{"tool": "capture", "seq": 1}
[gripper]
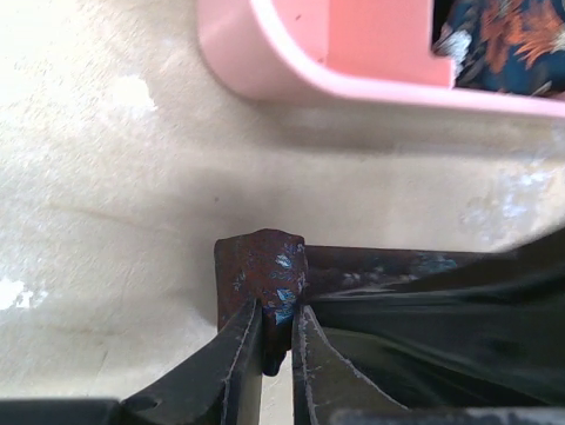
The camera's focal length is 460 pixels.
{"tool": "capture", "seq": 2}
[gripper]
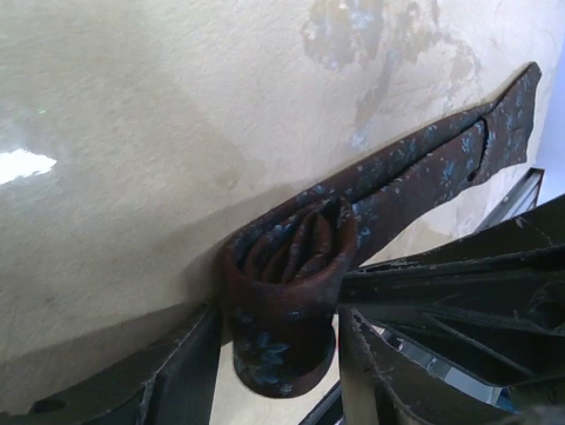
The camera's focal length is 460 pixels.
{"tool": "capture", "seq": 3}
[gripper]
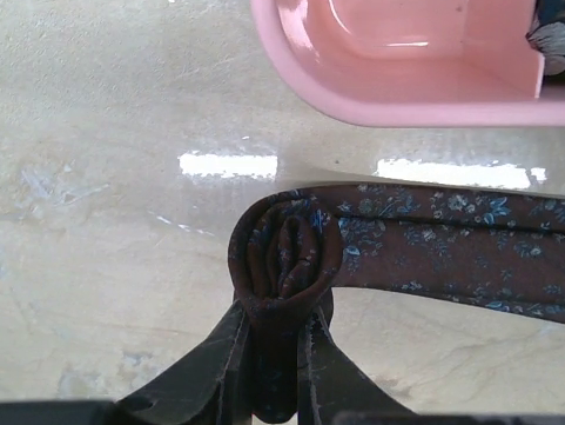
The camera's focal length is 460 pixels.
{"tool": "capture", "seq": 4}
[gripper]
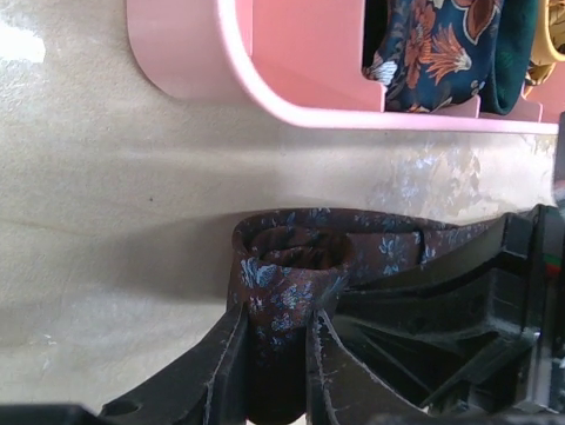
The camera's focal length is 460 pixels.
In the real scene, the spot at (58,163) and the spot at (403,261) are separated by 0.16 m, point to point.
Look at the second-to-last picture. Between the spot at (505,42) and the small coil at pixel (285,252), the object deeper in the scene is the small coil at pixel (285,252).
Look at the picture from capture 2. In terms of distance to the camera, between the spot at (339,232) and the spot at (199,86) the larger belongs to the spot at (339,232).
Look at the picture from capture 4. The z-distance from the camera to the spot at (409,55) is 0.16 m.
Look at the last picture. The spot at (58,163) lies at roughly 0.17 m from the camera.
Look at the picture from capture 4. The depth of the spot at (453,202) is 0.33 m.
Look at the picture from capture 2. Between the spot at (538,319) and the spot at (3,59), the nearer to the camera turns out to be the spot at (3,59).
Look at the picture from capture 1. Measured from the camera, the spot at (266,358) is 0.14 m away.
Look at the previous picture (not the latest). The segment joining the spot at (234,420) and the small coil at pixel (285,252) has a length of 0.07 m.
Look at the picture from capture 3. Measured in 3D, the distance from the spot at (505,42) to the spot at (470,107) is 0.03 m.
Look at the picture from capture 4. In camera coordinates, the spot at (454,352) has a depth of 0.17 m.
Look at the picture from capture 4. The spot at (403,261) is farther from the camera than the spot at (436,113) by 0.04 m.
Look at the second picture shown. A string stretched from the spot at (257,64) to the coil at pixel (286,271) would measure 0.06 m.
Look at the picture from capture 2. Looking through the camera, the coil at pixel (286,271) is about 0.14 m away.
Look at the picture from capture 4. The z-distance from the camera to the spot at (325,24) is 0.17 m.
